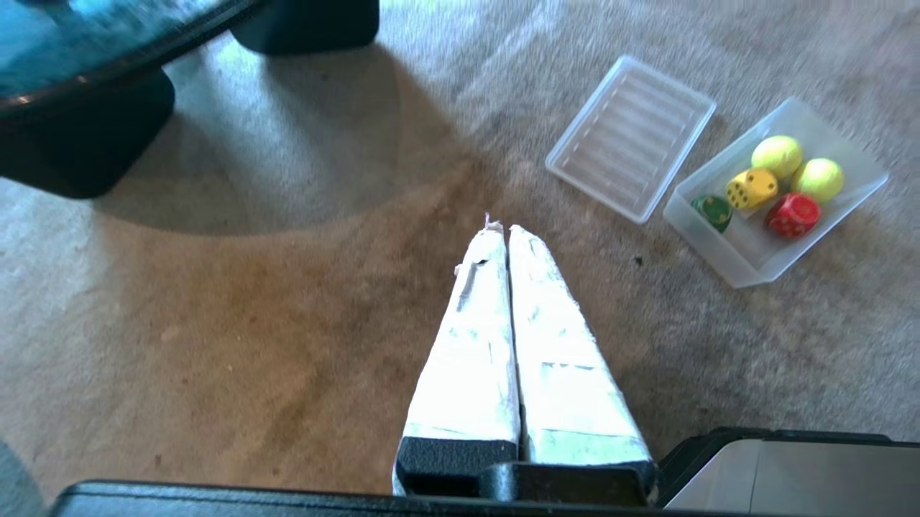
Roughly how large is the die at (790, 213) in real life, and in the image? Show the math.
Actual size ≈ 6.0 cm
Edges: (777, 201), (809, 230)
Size in the image = √((809 - 777)² + (230 - 201)²) = 43 px
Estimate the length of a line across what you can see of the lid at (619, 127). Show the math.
Actual size ≈ 18.8 cm
Edges: (584, 106), (680, 165)
Size in the image = √((680 - 584)² + (165 - 106)²) = 113 px
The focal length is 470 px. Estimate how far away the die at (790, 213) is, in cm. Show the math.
Depth = focal length · actual size / size in the image = 470 · 6.0 / 43 = 65.6 cm
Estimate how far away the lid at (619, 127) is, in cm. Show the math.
Depth = focal length · actual size / size in the image = 470 · 18.8 / 113 = 78.2 cm
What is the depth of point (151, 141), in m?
0.783
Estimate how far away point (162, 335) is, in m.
0.683
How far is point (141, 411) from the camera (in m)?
0.651
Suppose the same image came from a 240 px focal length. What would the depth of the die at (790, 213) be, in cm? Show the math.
Depth = focal length · actual size / size in the image = 240 · 6.0 / 43 = 33.5 cm
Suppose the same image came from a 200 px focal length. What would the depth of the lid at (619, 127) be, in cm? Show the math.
Depth = focal length · actual size / size in the image = 200 · 18.8 / 113 = 33.3 cm
